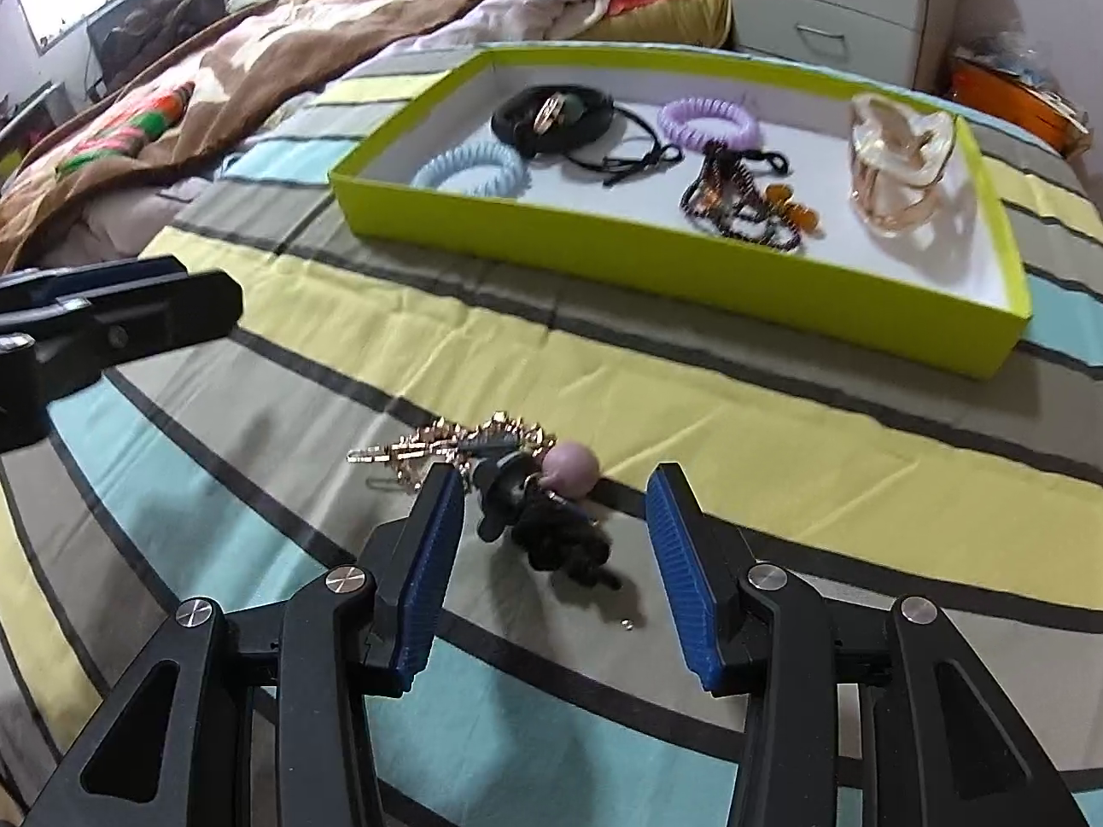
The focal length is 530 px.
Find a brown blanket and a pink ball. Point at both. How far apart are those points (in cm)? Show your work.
Brown blanket: at (272, 53), depth ≈ 65.7 cm
Pink ball: at (571, 468), depth ≈ 13.1 cm
Gap across the image ≈ 67.2 cm
Depth gap = 65.7 - 13.1 = 52.6 cm
Total distance = sqrt(gap across the image^2 + depth gap^2) = sqrt(67.2^2 + 52.6^2) = 85.3 cm
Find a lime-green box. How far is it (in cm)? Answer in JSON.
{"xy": [936, 326], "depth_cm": 12.9}
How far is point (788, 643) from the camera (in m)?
0.060
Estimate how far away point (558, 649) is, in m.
0.113
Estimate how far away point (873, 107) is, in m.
0.188
